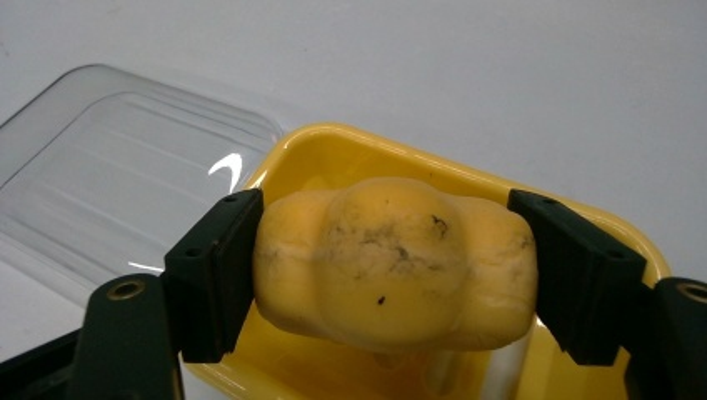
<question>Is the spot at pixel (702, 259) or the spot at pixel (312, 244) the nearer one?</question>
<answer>the spot at pixel (312, 244)</answer>
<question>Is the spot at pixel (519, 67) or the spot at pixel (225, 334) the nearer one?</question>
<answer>the spot at pixel (225, 334)</answer>
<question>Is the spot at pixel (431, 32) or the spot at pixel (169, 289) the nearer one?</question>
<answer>the spot at pixel (169, 289)</answer>
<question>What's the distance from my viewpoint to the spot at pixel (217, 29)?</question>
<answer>about 0.23 metres</answer>
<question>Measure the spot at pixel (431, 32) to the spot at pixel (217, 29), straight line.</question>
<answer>about 0.13 metres</answer>
